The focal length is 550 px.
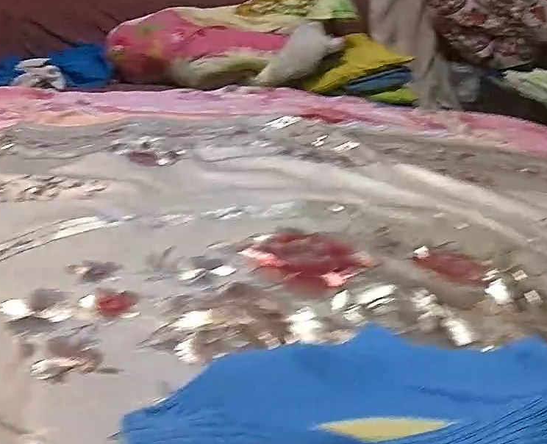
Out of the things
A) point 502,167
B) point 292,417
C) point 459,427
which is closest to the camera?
point 459,427

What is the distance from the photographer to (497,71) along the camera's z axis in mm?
1811

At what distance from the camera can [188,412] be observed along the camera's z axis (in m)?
0.24

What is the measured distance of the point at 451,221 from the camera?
1.809 feet

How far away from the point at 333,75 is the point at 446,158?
3.301 ft

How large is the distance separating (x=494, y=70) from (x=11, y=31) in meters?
1.81

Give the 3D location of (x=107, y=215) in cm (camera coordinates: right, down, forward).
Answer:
(-14.9, -1.1, 48.1)

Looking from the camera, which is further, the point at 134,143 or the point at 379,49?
the point at 379,49

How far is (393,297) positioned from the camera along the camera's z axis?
39.5 cm

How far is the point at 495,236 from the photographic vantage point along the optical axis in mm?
535

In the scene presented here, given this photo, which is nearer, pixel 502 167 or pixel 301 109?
pixel 502 167

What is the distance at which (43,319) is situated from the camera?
32.1cm

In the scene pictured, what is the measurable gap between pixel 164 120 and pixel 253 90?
40.7cm

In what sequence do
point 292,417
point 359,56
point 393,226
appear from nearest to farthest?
point 292,417 → point 393,226 → point 359,56

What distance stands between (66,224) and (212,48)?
1.28 m

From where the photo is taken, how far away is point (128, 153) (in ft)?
2.14

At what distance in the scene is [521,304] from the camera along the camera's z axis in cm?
41.1

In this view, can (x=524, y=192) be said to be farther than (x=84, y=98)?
No

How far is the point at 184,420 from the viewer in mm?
230

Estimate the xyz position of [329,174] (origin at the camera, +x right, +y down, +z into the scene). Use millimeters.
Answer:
(62, -55, 624)

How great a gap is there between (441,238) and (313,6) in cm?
150.2

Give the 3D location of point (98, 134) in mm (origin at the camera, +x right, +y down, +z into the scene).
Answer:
(-242, -129, 735)

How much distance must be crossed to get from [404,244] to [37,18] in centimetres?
195.3
